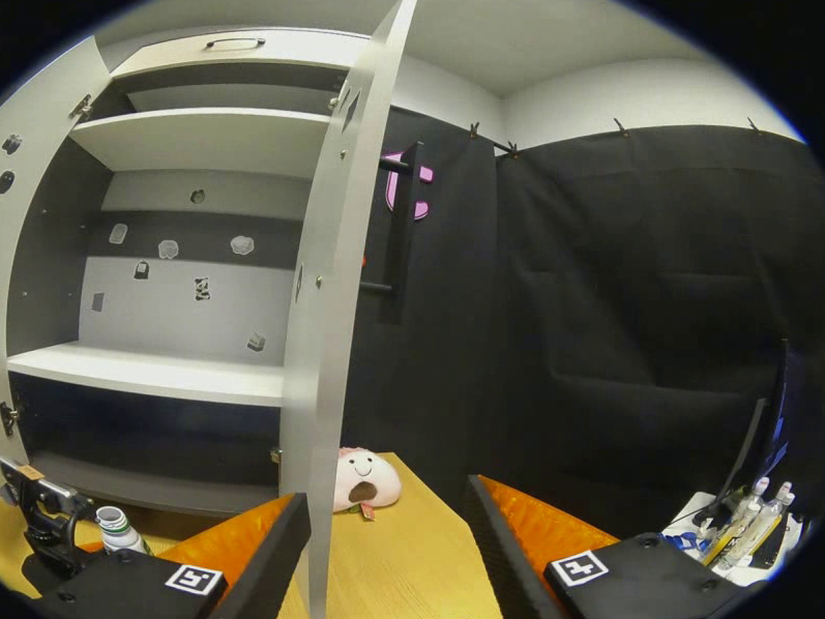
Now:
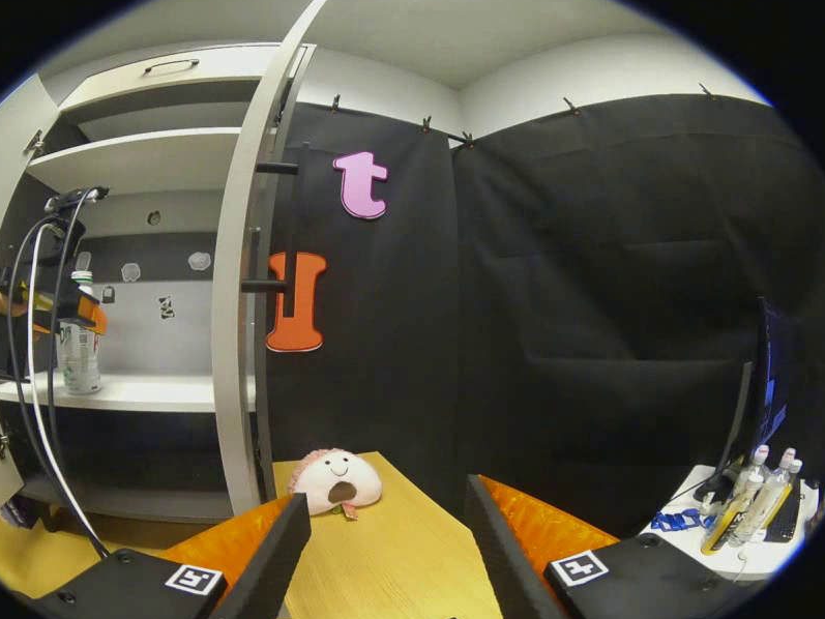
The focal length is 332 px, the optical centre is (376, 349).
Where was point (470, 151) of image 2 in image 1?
[514, 161]
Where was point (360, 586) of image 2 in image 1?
[377, 587]
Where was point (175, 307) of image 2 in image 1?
[211, 290]
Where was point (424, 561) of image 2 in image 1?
[439, 566]
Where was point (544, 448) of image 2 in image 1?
[556, 463]
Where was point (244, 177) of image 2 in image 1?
[368, 173]
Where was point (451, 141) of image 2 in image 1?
[496, 149]
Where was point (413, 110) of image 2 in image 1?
[460, 114]
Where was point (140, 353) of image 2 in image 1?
[169, 334]
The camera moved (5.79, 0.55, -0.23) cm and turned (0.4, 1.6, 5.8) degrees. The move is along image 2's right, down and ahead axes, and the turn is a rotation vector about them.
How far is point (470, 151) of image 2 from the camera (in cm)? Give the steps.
Match in image 1: (514, 161)
Lens distortion: too large to triangulate
Depth: about 104.2 cm
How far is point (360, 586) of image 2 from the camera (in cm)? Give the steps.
Match in image 1: (377, 587)
Lens distortion: too large to triangulate
Depth: about 39.1 cm
